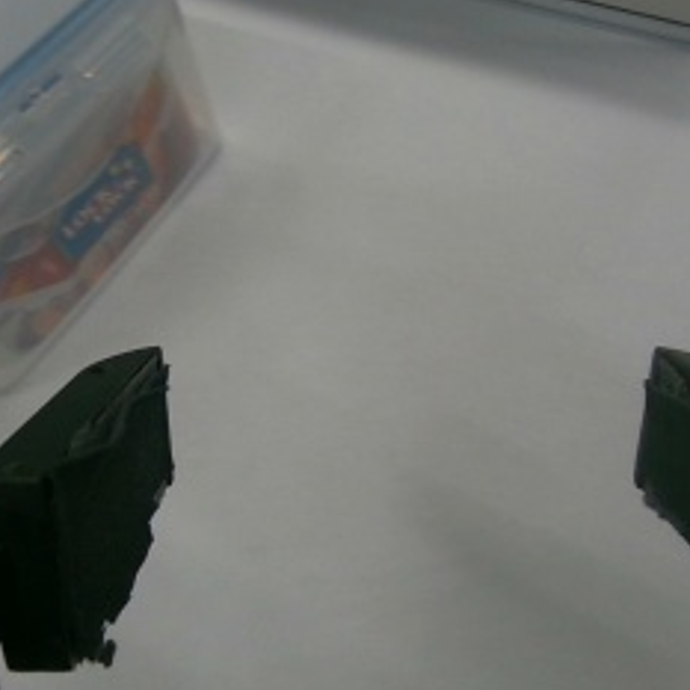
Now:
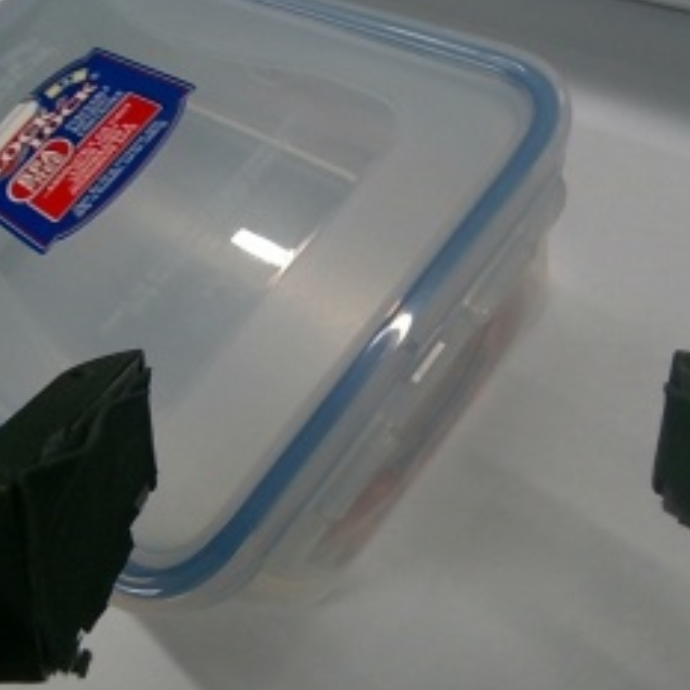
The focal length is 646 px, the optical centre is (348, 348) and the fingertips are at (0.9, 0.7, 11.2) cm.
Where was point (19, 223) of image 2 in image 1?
out of view
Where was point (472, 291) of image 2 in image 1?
[85, 58]
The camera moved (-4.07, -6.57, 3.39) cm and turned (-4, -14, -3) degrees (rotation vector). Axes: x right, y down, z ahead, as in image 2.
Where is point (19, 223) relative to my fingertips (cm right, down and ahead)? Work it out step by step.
Same point in image 1: out of view, so can't triangulate
Depth ~ 14.9 cm
Right of the camera = (x - centre x) * depth / focal length = (19 - 348) * 14.9 / 646 = -7.6 cm
Down from the camera = (y - centre y) * depth / focal length = (223 - 348) * 14.9 / 646 = -2.9 cm
Offset = (right, down, depth) - fingertips = (-7.6, -2.9, 14.9) - (0.9, 0.7, 11.2) = (-8.5, -3.6, 3.7) cm
Between the fingers? no
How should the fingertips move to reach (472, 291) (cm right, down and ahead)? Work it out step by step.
Same point in image 1: (85, 58)
Lens distortion: small
With the camera's turn undone = (85, 58) rotated by (4, 14, 3) degrees = (266, 13)
Shift in y = 13 - 291 = -278 px
Pixels from centre = 13 - 348 = -335 px
Depth = (focal length * move down - pixels from centre * move ahead) / shift = (646 * (-6.57) - (-335) * 3.39) / (-278) = (-4244.22 - (-1135.65)) / (-278) = -3108.57 / (-278) = 11.2 cm
Right of the camera = (x - centre x) * depth / focal length = (472 - 348) * 11.2 / 646 = 2.1 cm
Down from the camera = (y - centre y) * depth / focal length = (291 - 348) * 11.2 / 646 = -1.0 cm
Offset = (right, down, depth) - fingertips = (2.1, -1.0, 11.2) - (0.9, 0.7, 11.2) = (1.2, -1.7, 0.0) cm
Between the fingers? maybe
